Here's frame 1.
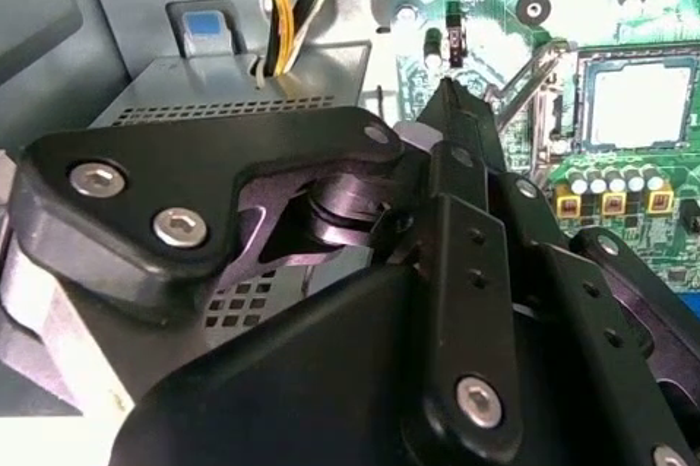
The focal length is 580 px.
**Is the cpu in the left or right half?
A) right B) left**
A) right

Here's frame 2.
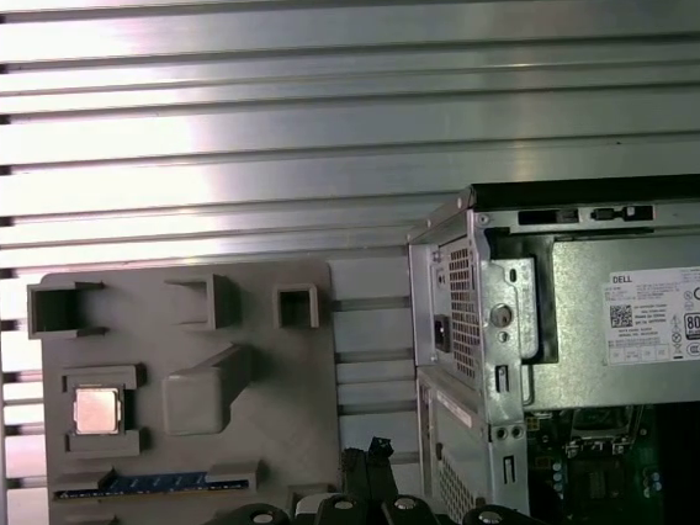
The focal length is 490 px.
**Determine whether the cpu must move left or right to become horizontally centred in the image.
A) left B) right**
B) right

